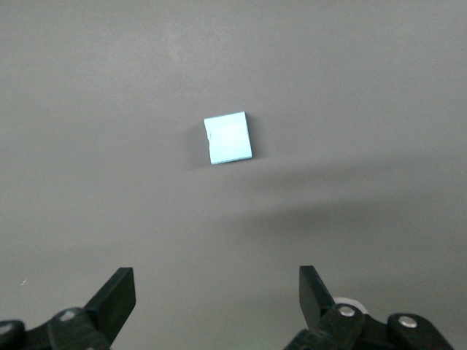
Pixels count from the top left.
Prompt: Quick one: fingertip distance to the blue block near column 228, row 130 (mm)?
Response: Close to 265 mm.

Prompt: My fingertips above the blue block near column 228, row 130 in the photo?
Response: No.

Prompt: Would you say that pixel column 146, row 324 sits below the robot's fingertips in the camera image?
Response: Yes.

